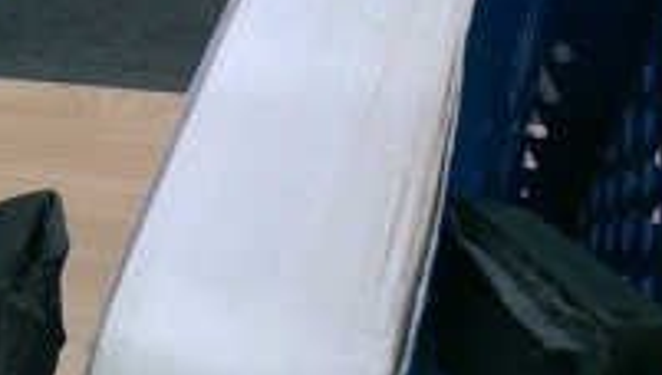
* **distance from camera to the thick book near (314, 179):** 9.3 cm
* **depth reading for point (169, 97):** 43.3 cm
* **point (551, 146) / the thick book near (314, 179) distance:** 21.0 cm
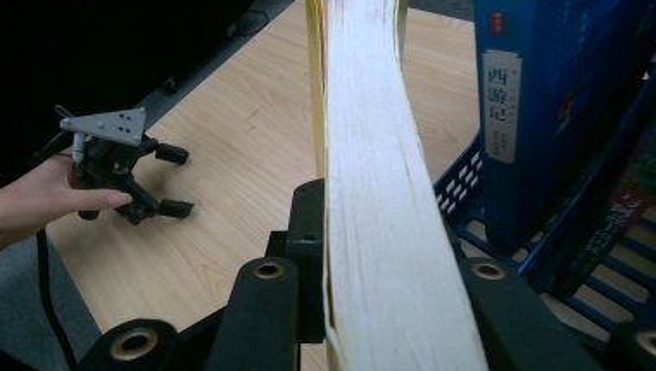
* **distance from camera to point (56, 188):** 39.7 cm
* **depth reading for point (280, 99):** 53.9 cm
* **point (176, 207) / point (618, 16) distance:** 43.2 cm
